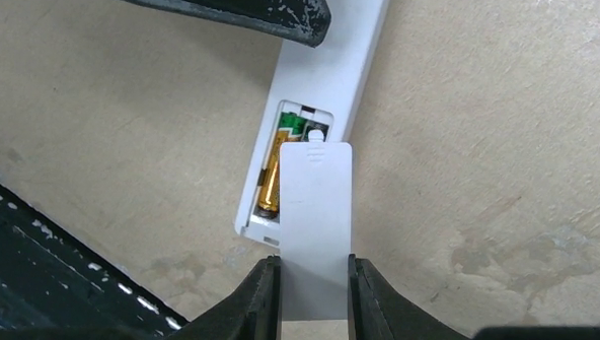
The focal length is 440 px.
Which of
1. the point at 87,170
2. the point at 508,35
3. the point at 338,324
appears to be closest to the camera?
the point at 508,35

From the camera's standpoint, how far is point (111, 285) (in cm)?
23.0

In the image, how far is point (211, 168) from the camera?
215 millimetres

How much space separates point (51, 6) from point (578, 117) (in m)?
0.255

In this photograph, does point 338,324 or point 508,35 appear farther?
point 338,324

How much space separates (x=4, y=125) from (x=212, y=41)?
0.417ft

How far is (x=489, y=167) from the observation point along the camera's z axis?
0.184m

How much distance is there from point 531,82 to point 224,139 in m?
0.138

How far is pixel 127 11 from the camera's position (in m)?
0.222

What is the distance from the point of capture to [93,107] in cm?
22.9

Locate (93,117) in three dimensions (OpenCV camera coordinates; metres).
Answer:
(-0.105, -0.027, 0.230)

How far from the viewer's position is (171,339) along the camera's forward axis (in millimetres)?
82

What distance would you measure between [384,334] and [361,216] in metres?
0.119

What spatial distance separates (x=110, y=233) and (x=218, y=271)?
6.2 centimetres

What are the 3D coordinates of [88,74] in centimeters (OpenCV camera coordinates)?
(-10.7, -4.8, 22.9)

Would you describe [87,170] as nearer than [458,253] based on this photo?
No

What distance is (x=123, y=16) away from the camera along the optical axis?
222 mm

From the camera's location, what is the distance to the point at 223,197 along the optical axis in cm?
21.5

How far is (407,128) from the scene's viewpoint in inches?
7.54

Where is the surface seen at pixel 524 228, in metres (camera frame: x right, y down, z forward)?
(0.096, 0.025, 0.182)

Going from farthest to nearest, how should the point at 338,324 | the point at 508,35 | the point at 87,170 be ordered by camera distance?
the point at 87,170
the point at 338,324
the point at 508,35

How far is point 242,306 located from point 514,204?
0.134 meters

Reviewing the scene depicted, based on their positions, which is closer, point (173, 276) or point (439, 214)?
point (439, 214)
